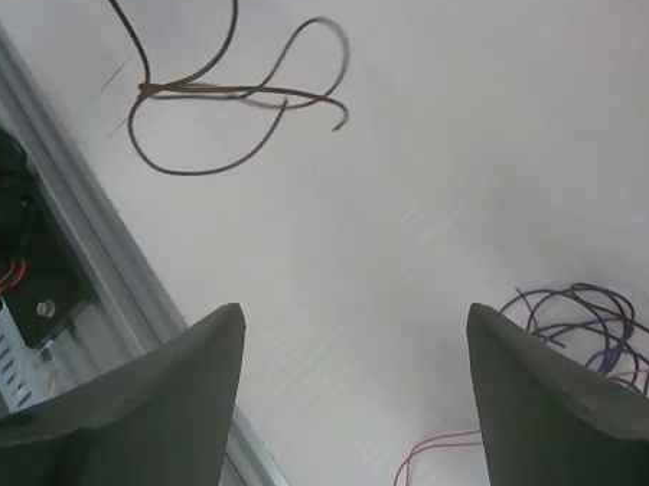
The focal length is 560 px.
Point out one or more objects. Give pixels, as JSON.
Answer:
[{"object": "brown cable", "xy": [225, 98]}]

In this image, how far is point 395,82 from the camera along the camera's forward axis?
14.25 inches

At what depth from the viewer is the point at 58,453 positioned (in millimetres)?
62

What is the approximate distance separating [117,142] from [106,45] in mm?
89

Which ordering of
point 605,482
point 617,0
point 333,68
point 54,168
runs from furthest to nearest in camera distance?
1. point 54,168
2. point 333,68
3. point 617,0
4. point 605,482

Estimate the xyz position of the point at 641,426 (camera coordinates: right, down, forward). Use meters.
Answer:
(0.042, 0.024, 0.071)

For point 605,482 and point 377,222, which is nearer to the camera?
point 605,482

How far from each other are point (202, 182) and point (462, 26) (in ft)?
0.670

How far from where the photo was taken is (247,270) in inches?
14.99

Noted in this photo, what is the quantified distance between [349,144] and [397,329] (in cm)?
12.3

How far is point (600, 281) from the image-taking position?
29.1 cm

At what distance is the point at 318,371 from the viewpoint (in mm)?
347

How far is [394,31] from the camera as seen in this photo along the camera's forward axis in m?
0.370

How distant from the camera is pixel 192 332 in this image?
0.125 m

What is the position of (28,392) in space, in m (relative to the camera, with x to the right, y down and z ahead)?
(-0.226, 0.115, 0.436)

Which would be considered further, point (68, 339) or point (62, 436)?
point (68, 339)

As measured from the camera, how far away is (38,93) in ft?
1.641

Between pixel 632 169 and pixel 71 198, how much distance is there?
40.2cm
